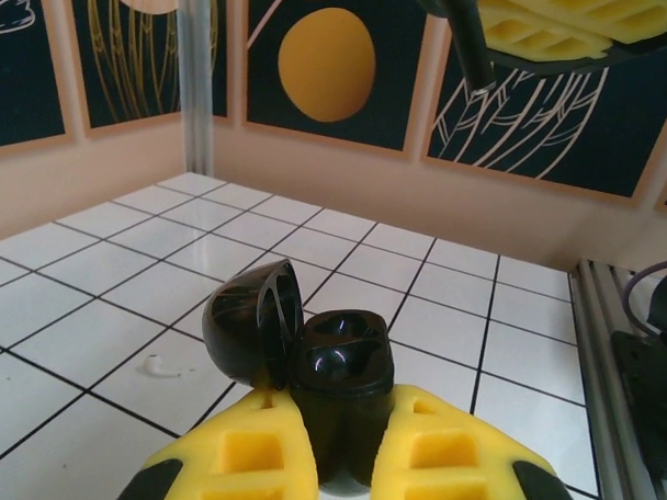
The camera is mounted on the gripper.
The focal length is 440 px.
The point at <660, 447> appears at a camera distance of 36.0 centimetres.
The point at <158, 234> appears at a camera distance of 61.5 centimetres.
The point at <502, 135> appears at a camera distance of 67.5 centimetres.
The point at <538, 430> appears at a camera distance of 37.2 centimetres.
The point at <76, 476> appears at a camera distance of 29.0 centimetres.
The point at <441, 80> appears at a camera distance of 67.9 centimetres.
